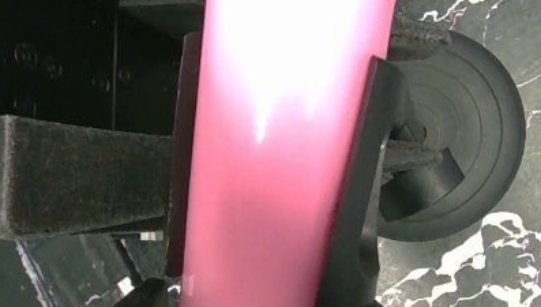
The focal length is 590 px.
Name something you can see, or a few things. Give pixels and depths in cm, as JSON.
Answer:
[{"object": "pink microphone", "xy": [286, 93], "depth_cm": 10.1}]

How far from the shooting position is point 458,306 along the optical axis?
31.1 cm

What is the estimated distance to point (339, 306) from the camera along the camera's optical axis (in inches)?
4.18

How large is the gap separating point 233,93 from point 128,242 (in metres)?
0.294

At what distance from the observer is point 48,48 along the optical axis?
12.9cm

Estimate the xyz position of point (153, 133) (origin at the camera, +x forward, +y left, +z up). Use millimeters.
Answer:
(160, 31, 5)

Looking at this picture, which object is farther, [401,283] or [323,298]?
[401,283]

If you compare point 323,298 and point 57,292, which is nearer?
point 323,298

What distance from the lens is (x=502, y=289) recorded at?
30.4cm

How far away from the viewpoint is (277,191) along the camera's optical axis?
102 mm

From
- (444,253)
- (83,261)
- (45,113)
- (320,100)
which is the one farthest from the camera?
(83,261)

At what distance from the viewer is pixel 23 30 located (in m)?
0.123

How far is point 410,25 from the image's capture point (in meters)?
0.164

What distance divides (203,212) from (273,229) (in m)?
0.013

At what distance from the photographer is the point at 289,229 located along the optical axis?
0.336ft

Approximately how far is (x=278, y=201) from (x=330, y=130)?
15 mm

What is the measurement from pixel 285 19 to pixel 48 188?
0.173 feet

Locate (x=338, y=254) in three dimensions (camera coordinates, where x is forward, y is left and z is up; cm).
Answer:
(10.3, -1.2, -1.8)
